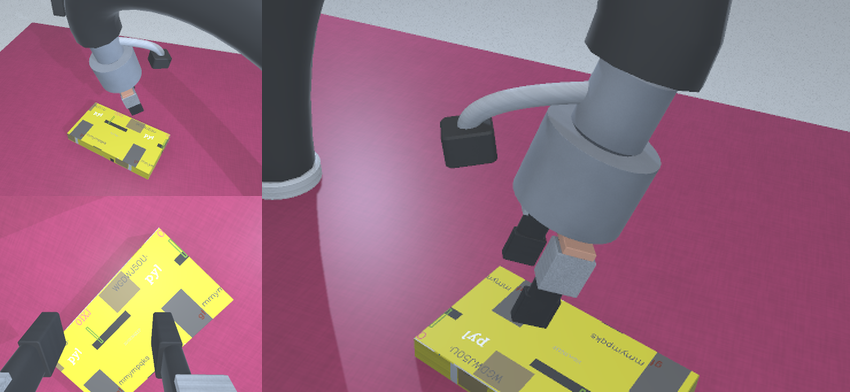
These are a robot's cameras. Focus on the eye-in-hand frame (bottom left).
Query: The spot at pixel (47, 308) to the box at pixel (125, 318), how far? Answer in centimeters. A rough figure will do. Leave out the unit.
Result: 11
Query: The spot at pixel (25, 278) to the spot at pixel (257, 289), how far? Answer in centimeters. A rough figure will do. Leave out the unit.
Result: 31
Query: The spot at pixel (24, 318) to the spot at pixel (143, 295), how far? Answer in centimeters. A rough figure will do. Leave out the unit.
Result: 18
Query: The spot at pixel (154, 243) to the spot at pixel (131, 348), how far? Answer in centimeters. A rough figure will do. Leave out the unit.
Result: 13
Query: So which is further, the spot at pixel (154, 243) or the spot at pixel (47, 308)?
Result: spot at pixel (47, 308)
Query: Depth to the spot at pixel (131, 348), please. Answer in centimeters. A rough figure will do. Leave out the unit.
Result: 21
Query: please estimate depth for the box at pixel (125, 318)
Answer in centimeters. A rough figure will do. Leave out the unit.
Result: 20
